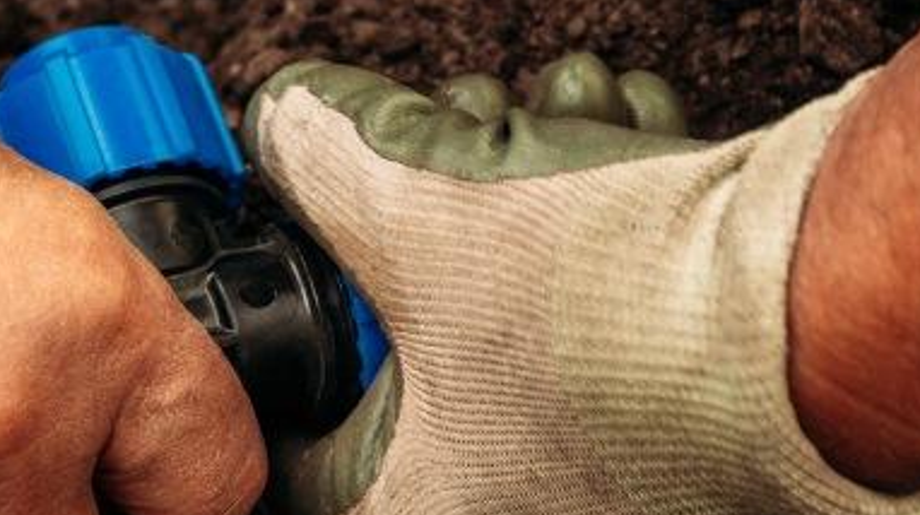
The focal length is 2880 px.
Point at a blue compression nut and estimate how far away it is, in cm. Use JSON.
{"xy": [114, 109], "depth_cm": 53.1}
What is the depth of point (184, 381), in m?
0.500
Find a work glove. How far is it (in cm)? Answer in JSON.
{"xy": [564, 345], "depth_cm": 47.6}
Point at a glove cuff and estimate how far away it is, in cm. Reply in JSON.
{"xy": [757, 371], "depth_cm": 44.7}
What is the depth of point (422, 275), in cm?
50.4
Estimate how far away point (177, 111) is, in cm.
53.4
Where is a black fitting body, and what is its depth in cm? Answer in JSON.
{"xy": [249, 294], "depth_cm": 52.4}
